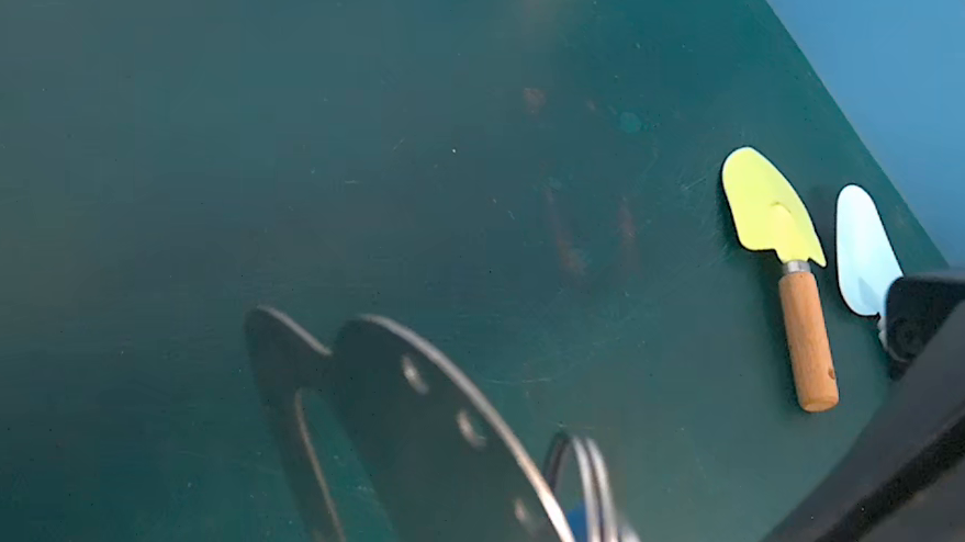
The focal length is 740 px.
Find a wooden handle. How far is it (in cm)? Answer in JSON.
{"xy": [800, 289], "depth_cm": 44.3}
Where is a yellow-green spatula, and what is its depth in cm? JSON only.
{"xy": [771, 215], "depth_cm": 48.2}
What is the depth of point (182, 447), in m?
0.27
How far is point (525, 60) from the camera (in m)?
0.44
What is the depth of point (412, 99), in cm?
39.0
